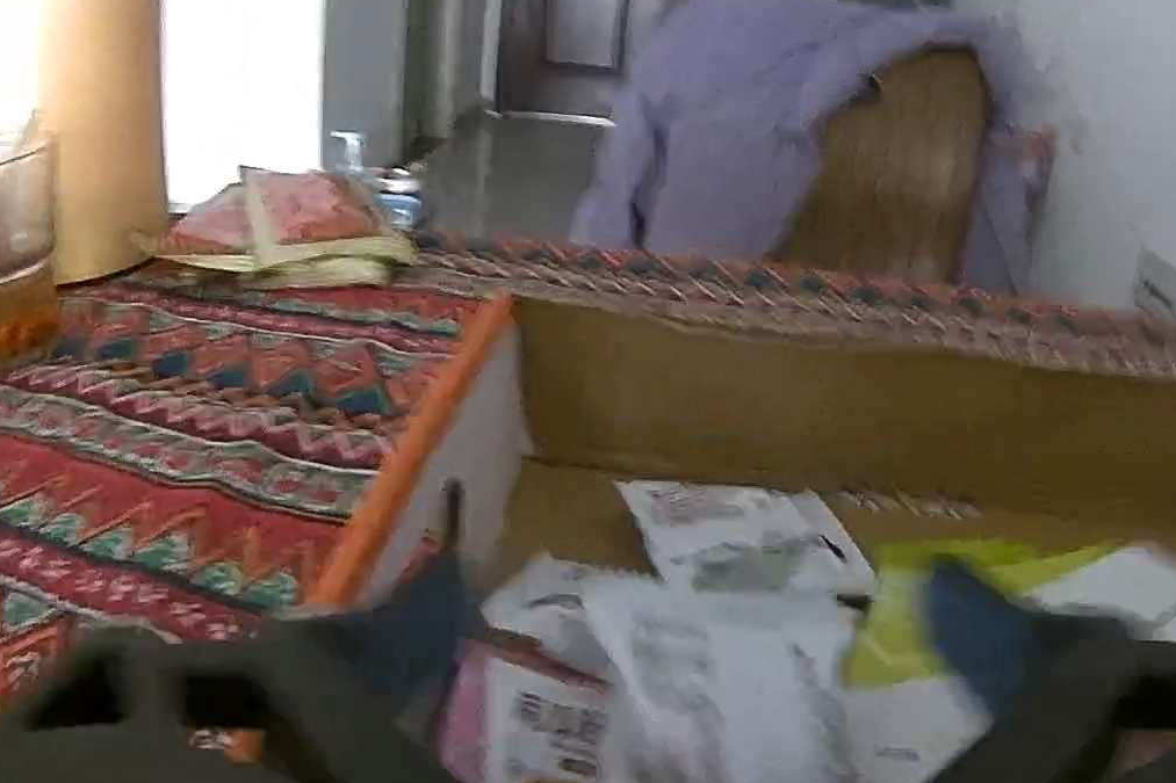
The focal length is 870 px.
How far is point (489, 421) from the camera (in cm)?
27.5
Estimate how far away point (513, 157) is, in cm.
369.7
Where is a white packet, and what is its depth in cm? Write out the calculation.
Location: (743, 545)
Edges: (638, 533), (857, 546)
Size in the image = sqrt((857 - 638)^2 + (546 - 533)^2) = 219 px
Real size ≈ 7.5 cm
Depth = focal length * real size / size in the image = 870 * 7.5 / 219 = 29.8 cm
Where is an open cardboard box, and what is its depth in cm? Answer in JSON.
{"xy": [882, 394], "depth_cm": 31.9}
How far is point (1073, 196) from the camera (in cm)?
176.2
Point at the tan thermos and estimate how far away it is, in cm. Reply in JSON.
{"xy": [70, 46], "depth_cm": 37.4}
